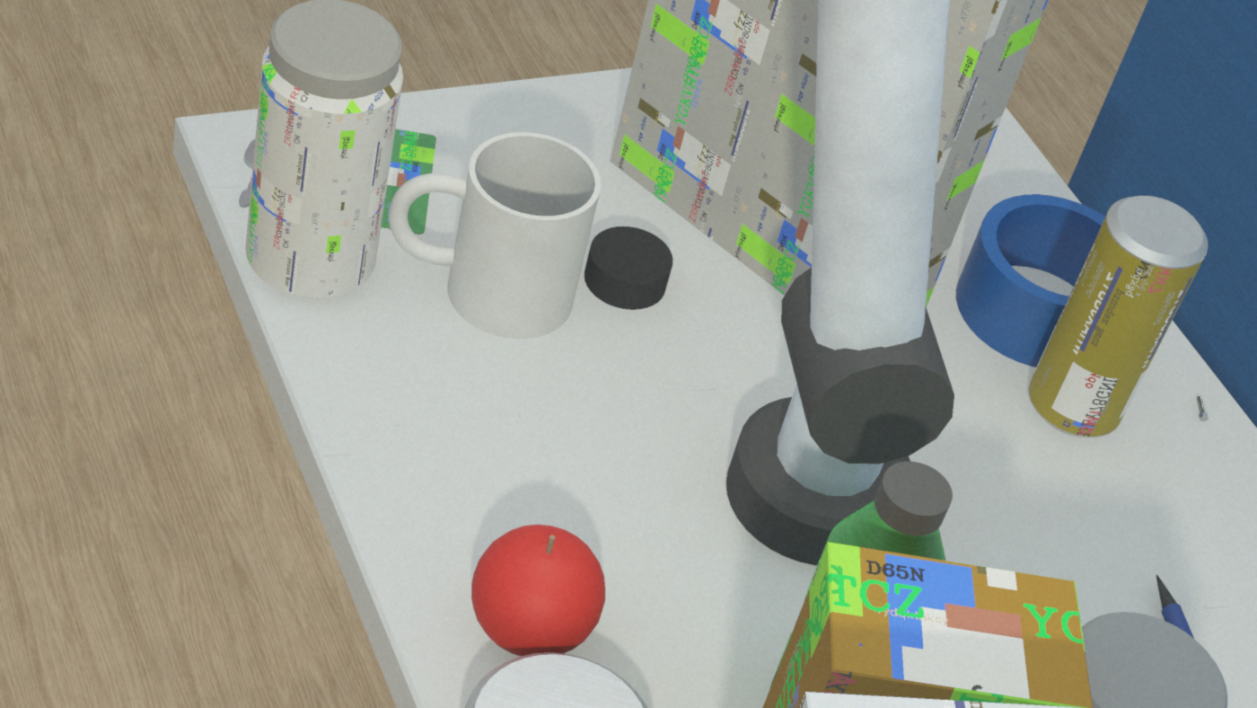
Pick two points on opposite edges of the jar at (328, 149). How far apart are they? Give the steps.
Physical size ≈ 6.8 cm
Opposite edges: (255, 139), (391, 158)
Size in pixels = √((391 − 255)² + (158 − 139)²) = 137 px
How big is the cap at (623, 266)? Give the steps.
Physical size ≈ 4.5 cm
Opposite edges: (587, 257), (668, 278)
Size in pixels = √((668 − 587)² + (278 − 257)²) = 84 px
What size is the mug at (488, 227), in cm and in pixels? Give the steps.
Physical size ≈ 10.3 cm
Opposite edges: (391, 204), (585, 250)
Size in pixels = √((585 − 391)² + (250 − 204)²) = 199 px
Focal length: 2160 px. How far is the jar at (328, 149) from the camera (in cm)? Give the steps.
Distance = focal length × physical size ÷ size in pixels = 2160 × 6.8 ÷ 137 = 107.2 cm
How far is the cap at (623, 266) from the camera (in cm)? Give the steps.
Distance = focal length × physical size ÷ size in pixels = 2160 × 4.5 ÷ 84 = 115.7 cm
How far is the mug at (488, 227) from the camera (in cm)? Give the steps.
Distance = focal length × physical size ÷ size in pixels = 2160 × 10.3 ÷ 199 = 111.8 cm
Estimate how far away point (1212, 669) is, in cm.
89.7
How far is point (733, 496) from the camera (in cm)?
107.1
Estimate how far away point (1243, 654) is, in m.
1.077
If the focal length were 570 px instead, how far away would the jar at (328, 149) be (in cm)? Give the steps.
Distance = focal length × physical size ÷ size in pixels = 570 × 6.8 ÷ 137 = 28.3 cm
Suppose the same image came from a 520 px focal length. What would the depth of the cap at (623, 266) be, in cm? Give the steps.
Distance = focal length × physical size ÷ size in pixels = 520 × 4.5 ÷ 84 = 27.9 cm
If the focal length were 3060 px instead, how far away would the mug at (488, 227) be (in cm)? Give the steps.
Distance = focal length × physical size ÷ size in pixels = 3060 × 10.3 ÷ 199 = 158.4 cm
